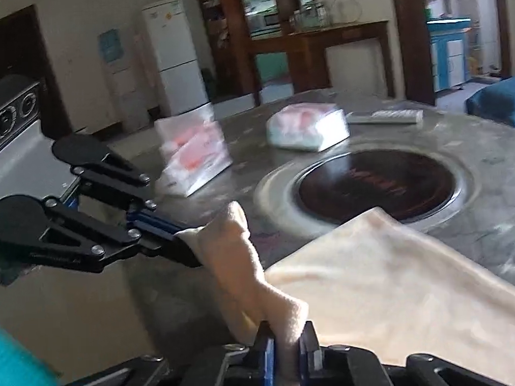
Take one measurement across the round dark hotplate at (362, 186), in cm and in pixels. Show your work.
Real size ≈ 23.3 cm
Edges: (294, 189), (456, 183)
Apparent size = √((456 - 294)² + (189 - 183)²) = 162 px
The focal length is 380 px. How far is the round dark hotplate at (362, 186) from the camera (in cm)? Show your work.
Depth = focal length · real size / apparent size = 380 · 23.3 / 162 = 54.7 cm
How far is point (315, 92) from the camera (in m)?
1.034
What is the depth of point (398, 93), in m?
2.533
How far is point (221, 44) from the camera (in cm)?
415.5
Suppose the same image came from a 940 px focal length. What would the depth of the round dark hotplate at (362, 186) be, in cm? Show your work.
Depth = focal length · real size / apparent size = 940 · 23.3 / 162 = 135.2 cm
